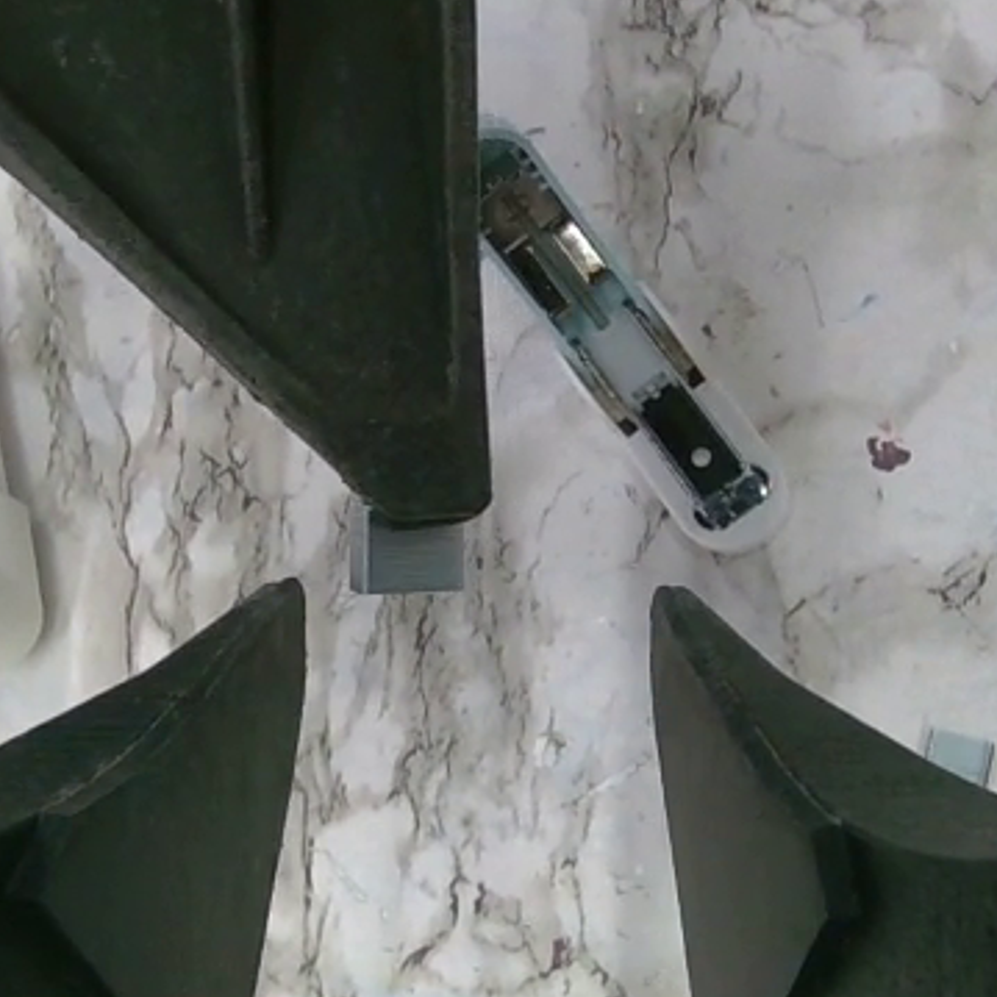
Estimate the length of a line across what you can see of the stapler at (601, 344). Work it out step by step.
Physical size ≈ 2.5 cm
Edge pixels: (571, 367), (659, 304)
Size in pixels = √((659 - 571)² + (367 - 304)²) = 108 px
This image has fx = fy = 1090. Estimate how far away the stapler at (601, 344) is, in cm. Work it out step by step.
Depth = focal length × physical size / size in pixels = 1090 × 2.5 / 108 = 25.2 cm
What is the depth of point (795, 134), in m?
0.274
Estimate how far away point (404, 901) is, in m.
0.265
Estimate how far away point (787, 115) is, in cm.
27.6
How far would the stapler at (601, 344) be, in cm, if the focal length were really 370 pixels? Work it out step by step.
Depth = focal length × physical size / size in pixels = 370 × 2.5 / 108 = 8.6 cm
